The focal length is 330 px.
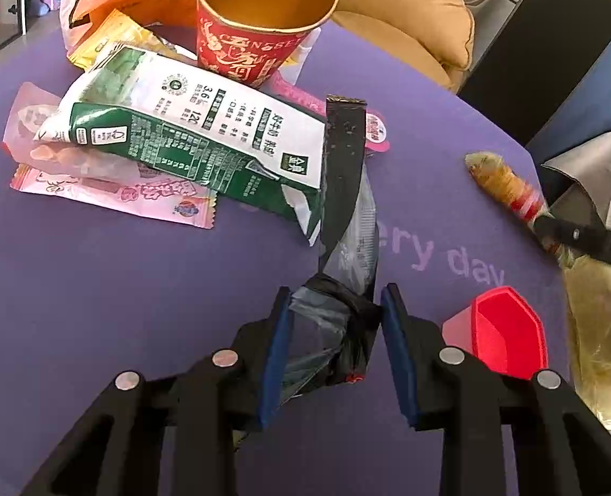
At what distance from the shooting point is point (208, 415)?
0.06 meters

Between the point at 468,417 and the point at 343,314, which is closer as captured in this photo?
the point at 468,417

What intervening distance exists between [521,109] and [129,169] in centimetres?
75.9

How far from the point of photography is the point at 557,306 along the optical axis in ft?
0.76

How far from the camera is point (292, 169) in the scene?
0.16 meters

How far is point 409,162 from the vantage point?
0.822 ft

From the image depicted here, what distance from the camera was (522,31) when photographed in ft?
1.92

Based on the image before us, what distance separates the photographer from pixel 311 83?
10.25 inches

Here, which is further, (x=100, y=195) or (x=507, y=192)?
(x=507, y=192)

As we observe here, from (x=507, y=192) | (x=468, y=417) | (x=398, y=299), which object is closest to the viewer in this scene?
(x=468, y=417)

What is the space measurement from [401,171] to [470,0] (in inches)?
109.89

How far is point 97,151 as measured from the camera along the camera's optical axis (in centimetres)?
13.1

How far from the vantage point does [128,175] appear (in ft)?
0.47

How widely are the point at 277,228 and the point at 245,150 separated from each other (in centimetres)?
4.5

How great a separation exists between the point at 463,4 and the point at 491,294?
24.40 inches

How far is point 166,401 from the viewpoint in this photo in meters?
0.07

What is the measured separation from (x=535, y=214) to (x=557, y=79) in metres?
0.49

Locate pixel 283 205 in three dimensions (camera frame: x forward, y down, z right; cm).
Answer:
(17.3, -2.2, -1.2)

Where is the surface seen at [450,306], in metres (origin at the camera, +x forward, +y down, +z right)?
(0.188, 0.038, 0.089)

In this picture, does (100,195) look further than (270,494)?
Yes

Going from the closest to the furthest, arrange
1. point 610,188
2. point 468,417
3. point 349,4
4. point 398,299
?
point 468,417 < point 398,299 < point 610,188 < point 349,4

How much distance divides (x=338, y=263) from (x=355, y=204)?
0.02 metres

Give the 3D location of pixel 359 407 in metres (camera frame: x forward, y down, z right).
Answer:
(0.140, 0.075, 0.023)
